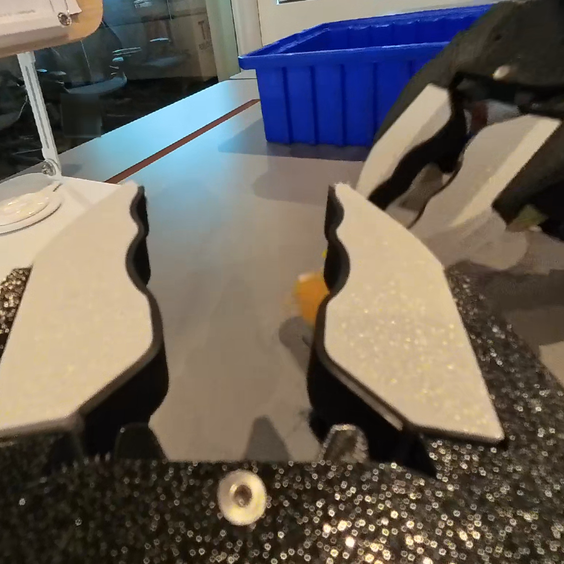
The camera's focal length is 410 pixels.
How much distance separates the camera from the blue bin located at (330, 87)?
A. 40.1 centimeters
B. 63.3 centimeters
A. 40.1 centimeters
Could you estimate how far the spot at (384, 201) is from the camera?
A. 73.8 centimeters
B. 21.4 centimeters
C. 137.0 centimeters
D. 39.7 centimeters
B. 21.4 centimeters
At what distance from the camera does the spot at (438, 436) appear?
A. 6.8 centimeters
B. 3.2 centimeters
A. 6.8 centimeters
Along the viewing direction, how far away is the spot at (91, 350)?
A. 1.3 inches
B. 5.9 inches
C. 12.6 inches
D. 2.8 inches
D. 2.8 inches
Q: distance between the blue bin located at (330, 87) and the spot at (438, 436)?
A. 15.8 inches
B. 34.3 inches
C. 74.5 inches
A. 15.8 inches
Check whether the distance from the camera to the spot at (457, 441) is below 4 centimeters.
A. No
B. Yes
A. No
